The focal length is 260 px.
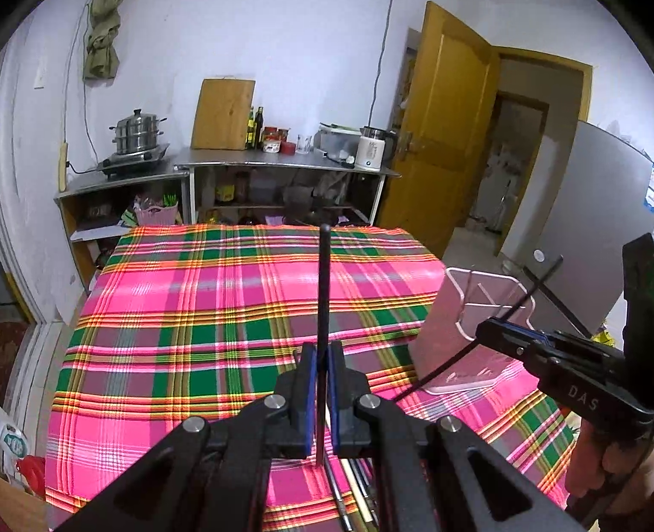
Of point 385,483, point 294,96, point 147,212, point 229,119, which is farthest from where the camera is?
point 294,96

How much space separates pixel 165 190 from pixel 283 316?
1.06 metres

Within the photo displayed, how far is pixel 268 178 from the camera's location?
1.49m

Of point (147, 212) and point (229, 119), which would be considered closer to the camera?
point (147, 212)

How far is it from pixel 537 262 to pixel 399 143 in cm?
99.1

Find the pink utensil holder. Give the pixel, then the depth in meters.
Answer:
(448, 330), 0.281 meters

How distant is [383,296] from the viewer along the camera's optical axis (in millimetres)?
458

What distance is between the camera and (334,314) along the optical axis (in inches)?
15.47

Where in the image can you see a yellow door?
(448, 129)

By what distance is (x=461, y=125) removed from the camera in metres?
1.46

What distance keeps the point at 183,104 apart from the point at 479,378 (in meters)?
1.71

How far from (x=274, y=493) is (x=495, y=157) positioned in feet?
13.13

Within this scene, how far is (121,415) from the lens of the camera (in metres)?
0.19

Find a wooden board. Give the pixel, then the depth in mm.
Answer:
[224, 114], 1222 mm

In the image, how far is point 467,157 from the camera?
5.376 feet

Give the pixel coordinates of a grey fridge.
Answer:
(589,227)

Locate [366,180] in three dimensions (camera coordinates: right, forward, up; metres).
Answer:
(0.257, 1.637, 0.559)

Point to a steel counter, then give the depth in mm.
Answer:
(281, 161), 1210 mm

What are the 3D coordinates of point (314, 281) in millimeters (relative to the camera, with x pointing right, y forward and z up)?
(-21, 449, -26)

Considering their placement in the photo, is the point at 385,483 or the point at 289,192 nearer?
the point at 385,483

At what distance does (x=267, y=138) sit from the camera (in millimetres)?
1376

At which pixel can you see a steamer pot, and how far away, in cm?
(138, 131), 87.7 cm

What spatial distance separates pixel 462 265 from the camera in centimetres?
223.8
